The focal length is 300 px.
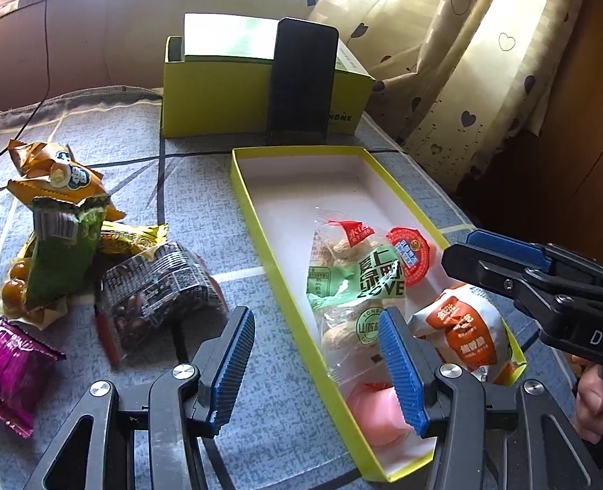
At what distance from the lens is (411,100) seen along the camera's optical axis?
605 mm

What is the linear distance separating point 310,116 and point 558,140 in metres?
0.83

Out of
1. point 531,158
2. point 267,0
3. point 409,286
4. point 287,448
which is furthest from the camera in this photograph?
point 531,158

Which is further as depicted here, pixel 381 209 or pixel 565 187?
pixel 565 187

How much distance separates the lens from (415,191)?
0.34m

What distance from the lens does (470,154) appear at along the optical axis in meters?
0.78

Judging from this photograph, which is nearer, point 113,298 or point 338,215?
point 113,298

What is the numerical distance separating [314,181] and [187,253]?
0.543 ft

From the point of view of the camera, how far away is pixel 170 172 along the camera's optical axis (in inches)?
10.47

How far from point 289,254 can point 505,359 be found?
0.18 metres

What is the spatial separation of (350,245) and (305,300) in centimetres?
5.8

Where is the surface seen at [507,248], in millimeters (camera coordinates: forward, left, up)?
(155, -130, -3)

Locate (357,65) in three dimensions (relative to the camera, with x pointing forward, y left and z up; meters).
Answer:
(0.351, -0.076, 0.249)

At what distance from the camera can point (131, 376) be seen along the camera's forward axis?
0.474ft

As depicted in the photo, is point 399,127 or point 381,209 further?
point 399,127

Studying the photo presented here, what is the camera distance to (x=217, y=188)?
26.9 centimetres

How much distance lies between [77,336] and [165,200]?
0.463 feet

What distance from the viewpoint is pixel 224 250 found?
0.22 metres

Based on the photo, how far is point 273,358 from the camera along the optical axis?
17.7 cm

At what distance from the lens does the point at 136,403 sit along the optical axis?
0.07 meters

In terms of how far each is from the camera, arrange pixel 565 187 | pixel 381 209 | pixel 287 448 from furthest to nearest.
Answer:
pixel 565 187, pixel 381 209, pixel 287 448

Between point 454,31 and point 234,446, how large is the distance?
632 millimetres

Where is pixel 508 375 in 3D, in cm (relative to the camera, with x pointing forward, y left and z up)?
(17.1, -15.9, -10.3)
